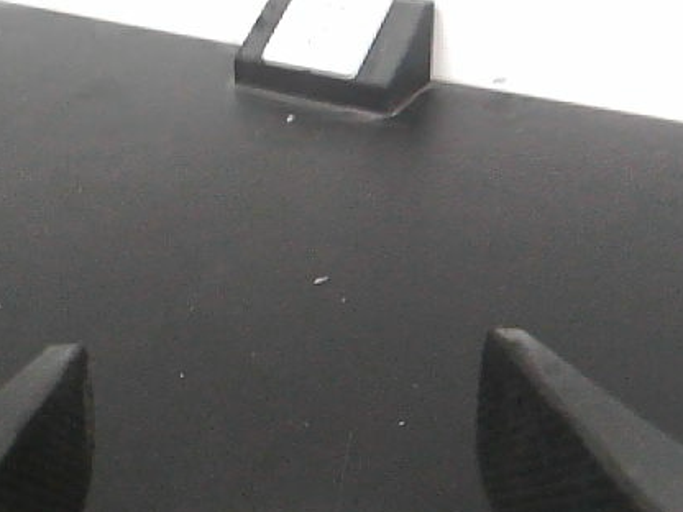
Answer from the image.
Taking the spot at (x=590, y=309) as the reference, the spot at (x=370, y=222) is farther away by 2.7 inches.
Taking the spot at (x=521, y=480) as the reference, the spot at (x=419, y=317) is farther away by 12.6 inches.
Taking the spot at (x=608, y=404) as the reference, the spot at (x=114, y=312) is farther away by 12.9 inches.
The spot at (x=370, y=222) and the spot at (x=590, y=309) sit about 5.5 inches from each other.
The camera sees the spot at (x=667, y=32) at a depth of 23.8 inches.
